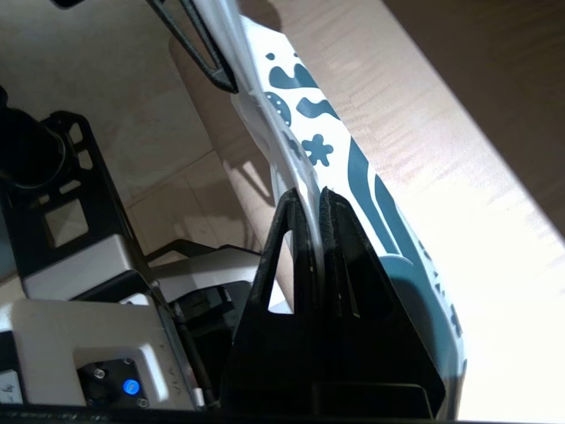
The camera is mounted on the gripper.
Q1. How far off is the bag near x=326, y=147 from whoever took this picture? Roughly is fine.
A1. 15 centimetres

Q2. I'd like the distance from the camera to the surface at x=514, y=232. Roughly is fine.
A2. 28 centimetres

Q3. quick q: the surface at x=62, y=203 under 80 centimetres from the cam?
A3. yep

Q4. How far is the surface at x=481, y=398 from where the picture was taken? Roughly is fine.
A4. 26 centimetres

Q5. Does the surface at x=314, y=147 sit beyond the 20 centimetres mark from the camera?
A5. nope

